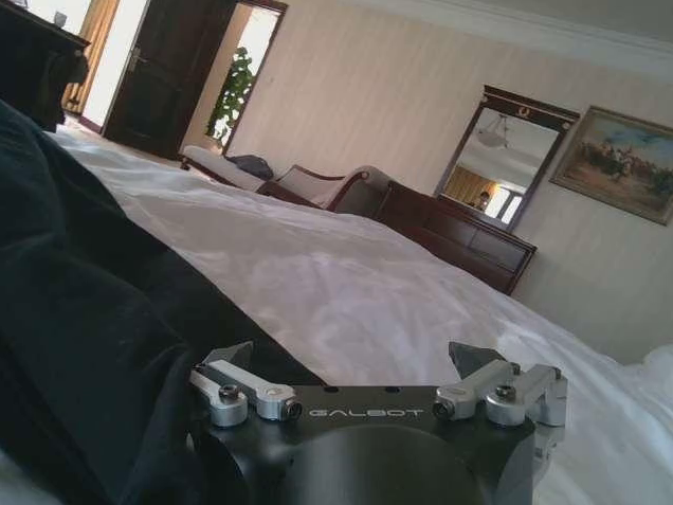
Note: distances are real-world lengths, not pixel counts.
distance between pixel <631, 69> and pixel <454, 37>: 53 inches.
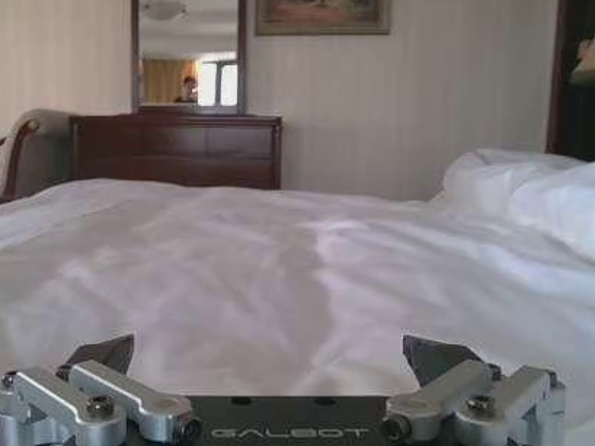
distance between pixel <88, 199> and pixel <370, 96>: 102 inches.
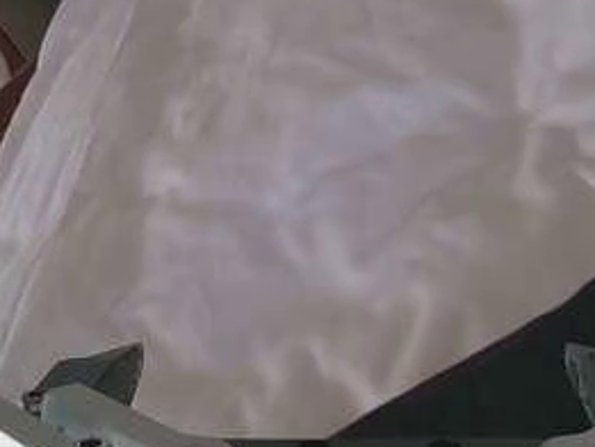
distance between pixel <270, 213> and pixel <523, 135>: 6 inches.
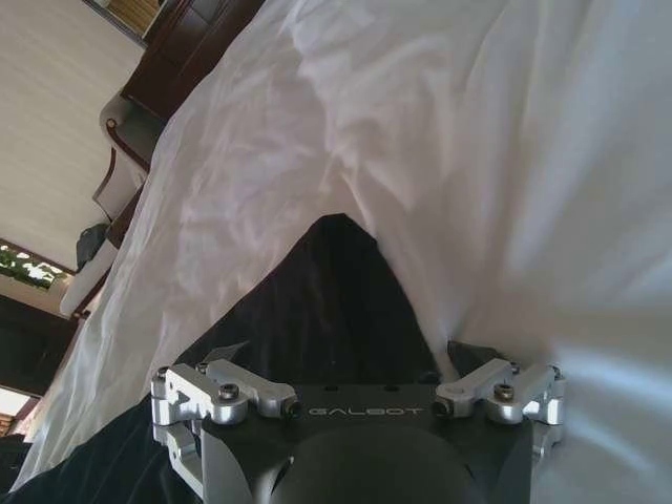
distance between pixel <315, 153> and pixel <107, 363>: 14 inches.
